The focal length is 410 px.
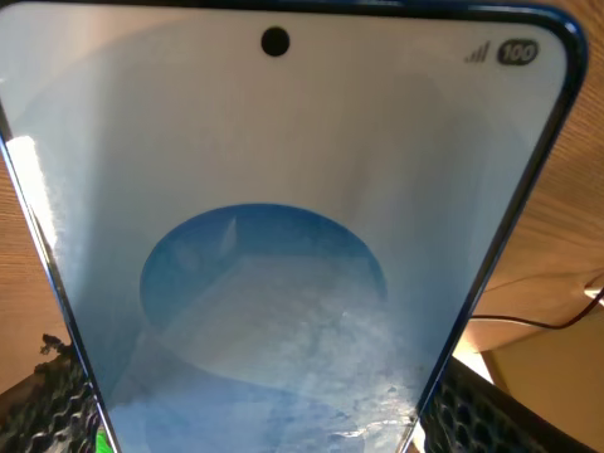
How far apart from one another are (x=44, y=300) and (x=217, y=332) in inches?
5.72

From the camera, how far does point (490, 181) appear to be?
0.06m

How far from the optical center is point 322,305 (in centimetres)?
7.4

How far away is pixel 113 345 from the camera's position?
0.08 metres

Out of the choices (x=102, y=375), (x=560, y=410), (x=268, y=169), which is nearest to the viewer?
(x=268, y=169)

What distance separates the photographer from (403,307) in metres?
0.08

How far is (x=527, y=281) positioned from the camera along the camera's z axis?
413mm

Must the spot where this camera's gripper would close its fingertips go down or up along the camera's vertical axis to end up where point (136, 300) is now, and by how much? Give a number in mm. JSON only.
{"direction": "up", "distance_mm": 20}

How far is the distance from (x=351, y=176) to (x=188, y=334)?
0.04m

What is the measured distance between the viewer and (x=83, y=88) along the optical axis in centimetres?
5.3

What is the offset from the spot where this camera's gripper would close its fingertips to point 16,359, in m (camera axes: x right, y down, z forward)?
(-0.161, 0.045, 0.133)

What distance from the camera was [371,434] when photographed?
0.10m

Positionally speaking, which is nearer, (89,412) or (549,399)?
(89,412)

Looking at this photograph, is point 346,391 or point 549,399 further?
point 549,399

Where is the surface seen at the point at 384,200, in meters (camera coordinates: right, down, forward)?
(0.012, -0.004, 0.064)

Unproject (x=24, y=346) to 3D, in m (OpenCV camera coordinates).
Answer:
(-0.156, 0.068, 0.216)

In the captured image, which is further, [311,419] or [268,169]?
[311,419]

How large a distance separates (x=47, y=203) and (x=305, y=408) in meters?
0.07

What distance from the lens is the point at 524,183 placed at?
0.209ft

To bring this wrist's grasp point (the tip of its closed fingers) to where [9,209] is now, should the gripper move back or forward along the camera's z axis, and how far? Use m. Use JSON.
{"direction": "forward", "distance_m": 0.029}

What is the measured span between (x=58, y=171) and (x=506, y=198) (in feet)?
0.22

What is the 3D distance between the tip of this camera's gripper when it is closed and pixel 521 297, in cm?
45.5

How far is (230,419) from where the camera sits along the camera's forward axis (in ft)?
0.30

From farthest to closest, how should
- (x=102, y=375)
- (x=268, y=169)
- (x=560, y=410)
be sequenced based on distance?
(x=560, y=410), (x=102, y=375), (x=268, y=169)

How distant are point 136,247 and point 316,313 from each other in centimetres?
3.4

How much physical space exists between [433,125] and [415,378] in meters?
0.05

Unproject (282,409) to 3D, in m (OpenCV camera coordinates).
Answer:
(-0.004, 0.040, 0.090)
